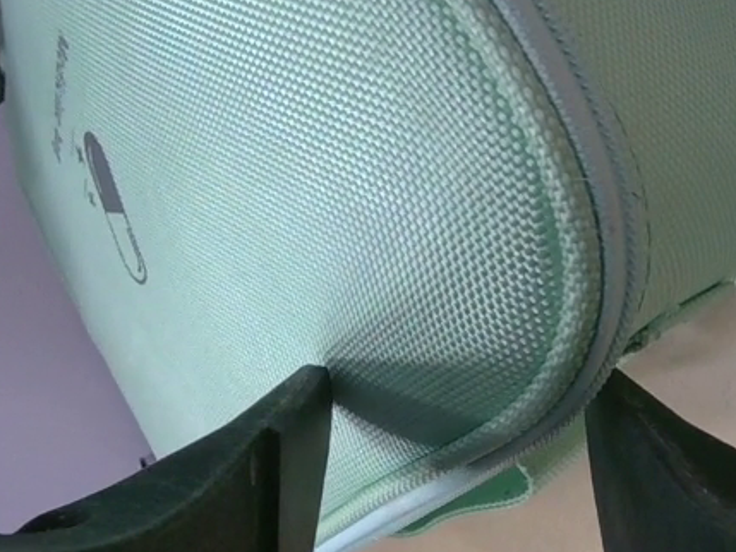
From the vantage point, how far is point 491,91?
97 mm

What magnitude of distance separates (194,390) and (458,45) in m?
0.15

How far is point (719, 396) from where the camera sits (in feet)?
0.62

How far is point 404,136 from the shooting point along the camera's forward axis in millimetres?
110

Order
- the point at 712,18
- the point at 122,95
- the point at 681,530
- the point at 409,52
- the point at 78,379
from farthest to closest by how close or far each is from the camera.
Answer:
1. the point at 78,379
2. the point at 122,95
3. the point at 712,18
4. the point at 409,52
5. the point at 681,530

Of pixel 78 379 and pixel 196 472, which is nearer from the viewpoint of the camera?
pixel 196 472

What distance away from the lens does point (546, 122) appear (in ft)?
0.31

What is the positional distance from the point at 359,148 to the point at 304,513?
59mm

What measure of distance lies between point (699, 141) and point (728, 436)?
0.353 ft

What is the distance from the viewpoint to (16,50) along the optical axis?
258 millimetres

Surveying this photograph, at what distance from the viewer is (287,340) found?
0.517 feet

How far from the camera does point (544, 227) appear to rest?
0.320 ft

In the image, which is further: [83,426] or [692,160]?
[83,426]

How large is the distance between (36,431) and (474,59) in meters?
0.67

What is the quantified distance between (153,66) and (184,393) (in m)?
0.10

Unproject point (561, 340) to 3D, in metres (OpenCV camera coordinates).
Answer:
(0.027, 0.009, 0.102)

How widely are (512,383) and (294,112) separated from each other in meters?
0.06

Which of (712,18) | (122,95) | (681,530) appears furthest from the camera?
(122,95)

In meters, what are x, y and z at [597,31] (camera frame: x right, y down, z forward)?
(0.035, -0.037, 0.111)

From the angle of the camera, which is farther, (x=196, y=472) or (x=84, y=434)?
(x=84, y=434)

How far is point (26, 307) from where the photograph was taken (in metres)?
0.66

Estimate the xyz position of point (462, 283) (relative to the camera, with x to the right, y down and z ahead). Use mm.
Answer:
(14, 1, 111)

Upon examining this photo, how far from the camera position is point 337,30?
0.375ft
